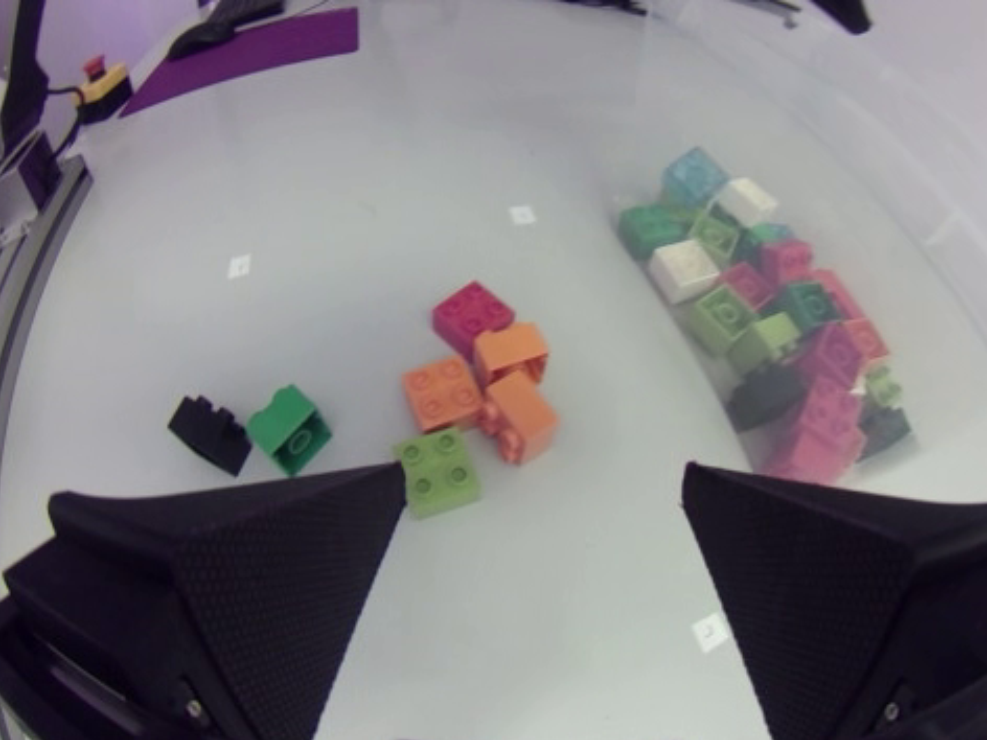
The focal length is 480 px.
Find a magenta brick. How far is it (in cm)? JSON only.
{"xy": [473, 312], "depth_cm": 24.5}
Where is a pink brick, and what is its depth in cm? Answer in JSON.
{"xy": [785, 258], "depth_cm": 17.8}
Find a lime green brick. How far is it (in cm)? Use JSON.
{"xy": [431, 456], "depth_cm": 19.9}
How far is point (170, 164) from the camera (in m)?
0.318
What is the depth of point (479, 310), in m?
0.246
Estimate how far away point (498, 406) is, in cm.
20.4
